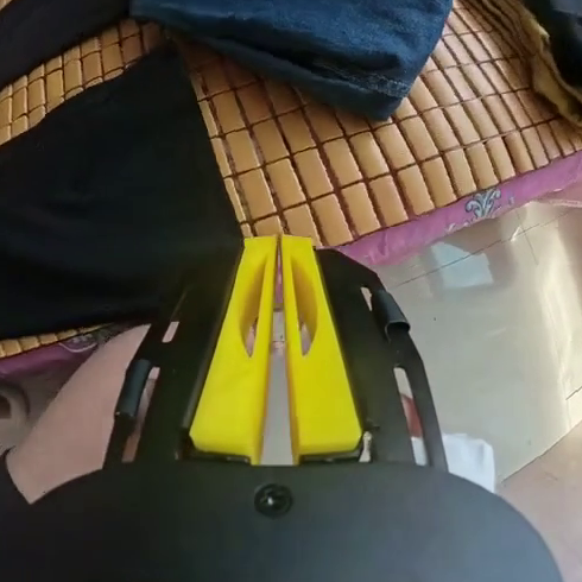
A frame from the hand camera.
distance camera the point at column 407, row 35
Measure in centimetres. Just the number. 19.9
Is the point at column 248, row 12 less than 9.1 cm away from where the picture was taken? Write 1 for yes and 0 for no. 0
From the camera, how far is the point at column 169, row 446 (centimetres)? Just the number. 5.9
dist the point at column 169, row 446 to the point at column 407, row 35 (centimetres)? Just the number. 28.8
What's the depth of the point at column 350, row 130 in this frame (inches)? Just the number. 10.0
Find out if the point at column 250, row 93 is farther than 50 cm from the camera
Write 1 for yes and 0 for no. 0
